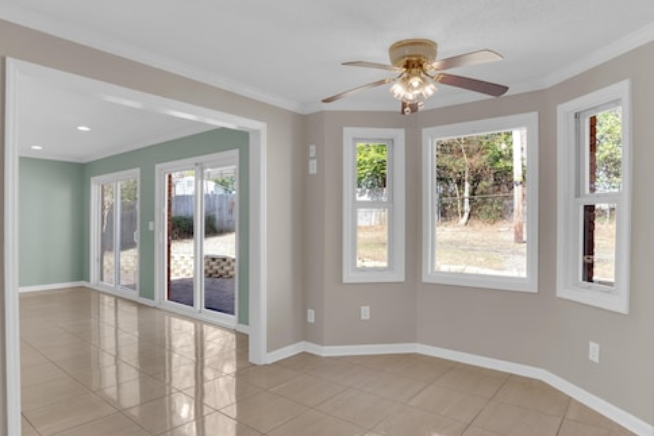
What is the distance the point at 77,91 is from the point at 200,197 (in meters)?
3.10

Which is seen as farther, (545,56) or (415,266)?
(415,266)

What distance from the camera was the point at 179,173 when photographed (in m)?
5.94

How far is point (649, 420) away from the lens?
2.59 meters

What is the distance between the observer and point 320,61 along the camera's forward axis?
120 inches

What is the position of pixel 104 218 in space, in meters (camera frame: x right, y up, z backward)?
(-4.21, -0.01, -7.47)

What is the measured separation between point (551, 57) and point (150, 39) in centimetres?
282

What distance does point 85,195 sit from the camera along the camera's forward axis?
25.5ft

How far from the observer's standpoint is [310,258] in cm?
415

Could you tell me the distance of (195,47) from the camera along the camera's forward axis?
2.80 m

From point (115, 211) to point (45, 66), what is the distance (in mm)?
5347

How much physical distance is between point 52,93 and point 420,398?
4330 millimetres

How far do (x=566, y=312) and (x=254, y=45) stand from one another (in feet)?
10.2

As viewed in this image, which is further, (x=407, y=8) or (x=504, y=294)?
(x=504, y=294)

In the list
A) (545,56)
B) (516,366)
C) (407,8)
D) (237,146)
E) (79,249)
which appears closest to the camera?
(407,8)

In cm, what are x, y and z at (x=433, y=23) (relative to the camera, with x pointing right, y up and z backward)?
(63, 116, -249)

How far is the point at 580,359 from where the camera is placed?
317 cm

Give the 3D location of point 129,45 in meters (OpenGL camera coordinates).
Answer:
(-1.34, 1.16, -2.71)

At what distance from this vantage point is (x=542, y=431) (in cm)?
264

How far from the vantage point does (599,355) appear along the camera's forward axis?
9.84ft

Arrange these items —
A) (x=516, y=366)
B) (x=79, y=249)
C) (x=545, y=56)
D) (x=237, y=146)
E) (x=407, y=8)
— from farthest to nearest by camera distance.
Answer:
(x=79, y=249)
(x=237, y=146)
(x=516, y=366)
(x=545, y=56)
(x=407, y=8)

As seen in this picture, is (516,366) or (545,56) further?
(516,366)

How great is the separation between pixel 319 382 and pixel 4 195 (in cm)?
258
